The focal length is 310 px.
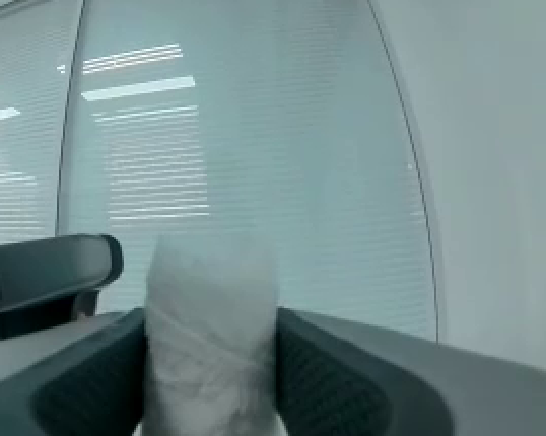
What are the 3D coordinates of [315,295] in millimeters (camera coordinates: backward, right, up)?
(-796, 110, -196)

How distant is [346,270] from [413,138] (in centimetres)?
38.9

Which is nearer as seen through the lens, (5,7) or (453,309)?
(453,309)

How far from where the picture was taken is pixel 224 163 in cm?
85.0

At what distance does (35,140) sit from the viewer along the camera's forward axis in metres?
0.88

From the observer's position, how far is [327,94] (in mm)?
851

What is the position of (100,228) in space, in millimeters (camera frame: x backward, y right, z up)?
(-850, -525, -44)

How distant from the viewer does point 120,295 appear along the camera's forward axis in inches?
32.52

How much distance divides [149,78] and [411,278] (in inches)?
38.88

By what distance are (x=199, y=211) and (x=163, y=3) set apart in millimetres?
821

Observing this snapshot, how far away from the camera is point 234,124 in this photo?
2.826ft

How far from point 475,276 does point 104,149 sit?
3.711ft

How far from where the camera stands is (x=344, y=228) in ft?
2.65

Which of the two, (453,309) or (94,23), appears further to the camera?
(94,23)

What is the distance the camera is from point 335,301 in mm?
790

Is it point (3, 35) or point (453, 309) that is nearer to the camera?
point (453, 309)

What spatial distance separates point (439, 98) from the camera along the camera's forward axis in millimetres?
798

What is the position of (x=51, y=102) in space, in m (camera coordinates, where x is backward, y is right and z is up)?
(-0.892, -0.814, 0.415)

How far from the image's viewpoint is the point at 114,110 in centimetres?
88.8

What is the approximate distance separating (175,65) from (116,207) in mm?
509

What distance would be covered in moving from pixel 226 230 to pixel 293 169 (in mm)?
246
